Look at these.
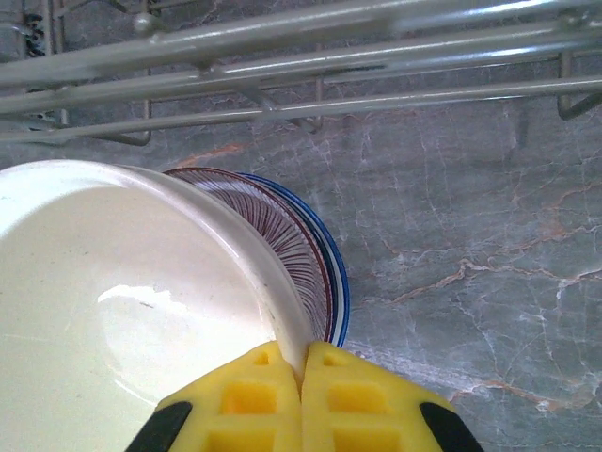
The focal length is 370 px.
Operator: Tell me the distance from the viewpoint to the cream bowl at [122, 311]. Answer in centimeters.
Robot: approximately 13.4 centimetres
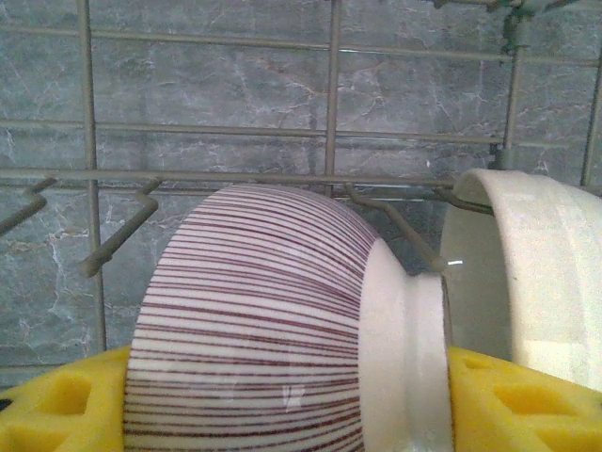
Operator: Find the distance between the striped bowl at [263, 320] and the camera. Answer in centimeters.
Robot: approximately 7.5 centimetres
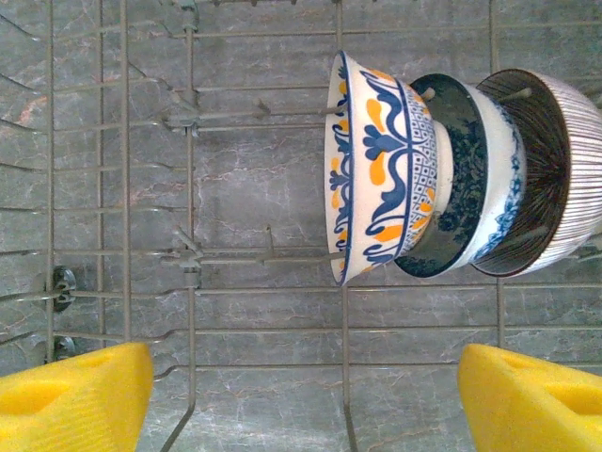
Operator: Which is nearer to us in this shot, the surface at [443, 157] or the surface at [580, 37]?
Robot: the surface at [443, 157]
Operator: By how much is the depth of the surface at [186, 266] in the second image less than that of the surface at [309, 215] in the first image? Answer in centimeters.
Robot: 8.9 centimetres
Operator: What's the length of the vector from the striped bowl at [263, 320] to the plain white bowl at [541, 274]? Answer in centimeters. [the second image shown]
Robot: approximately 8.3 centimetres
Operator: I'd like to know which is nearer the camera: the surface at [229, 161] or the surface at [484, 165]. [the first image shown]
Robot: the surface at [484, 165]
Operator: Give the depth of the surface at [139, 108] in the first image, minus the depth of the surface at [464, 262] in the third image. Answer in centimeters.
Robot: 7.6 centimetres
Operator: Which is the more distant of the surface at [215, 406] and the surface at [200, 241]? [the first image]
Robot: the surface at [200, 241]
